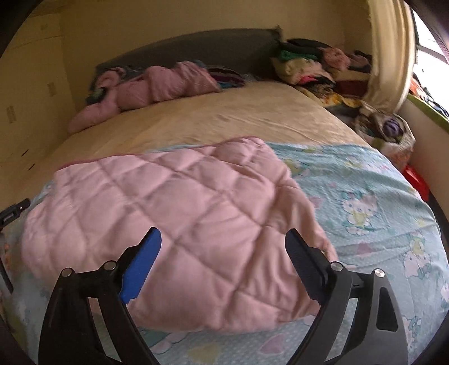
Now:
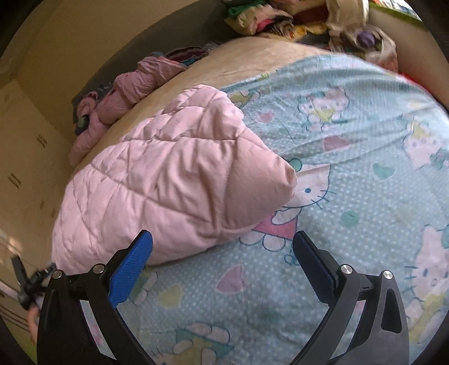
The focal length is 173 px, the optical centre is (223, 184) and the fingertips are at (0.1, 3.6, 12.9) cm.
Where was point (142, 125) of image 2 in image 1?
[189, 158]
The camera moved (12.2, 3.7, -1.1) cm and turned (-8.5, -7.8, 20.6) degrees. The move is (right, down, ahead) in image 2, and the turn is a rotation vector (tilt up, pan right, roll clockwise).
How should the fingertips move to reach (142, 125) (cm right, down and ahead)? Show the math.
In image 1: (189, 158)
Lens distortion: too large to triangulate
Estimated depth ≈ 28.3 cm
Right of the camera ≈ -15.0 cm
Down from the camera ≈ -11.1 cm
From the fingertips = (right, down, depth) - fingertips = (-15.0, -11.1, 28.3) - (0.1, 3.6, 12.9) = (-15.1, -14.7, 15.4) cm
Between the fingers? no
